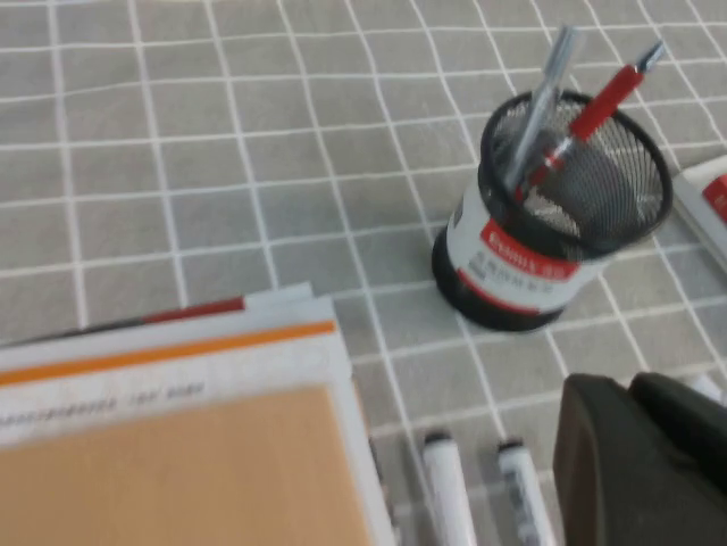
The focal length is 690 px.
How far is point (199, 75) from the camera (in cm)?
46.7
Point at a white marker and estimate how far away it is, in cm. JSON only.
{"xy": [452, 516], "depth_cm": 32.8}
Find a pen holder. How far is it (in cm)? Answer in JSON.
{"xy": [511, 261], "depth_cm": 33.7}
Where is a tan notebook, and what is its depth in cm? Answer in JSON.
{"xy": [245, 471], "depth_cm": 30.1}
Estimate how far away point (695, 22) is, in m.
0.587
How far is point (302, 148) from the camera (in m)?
0.449
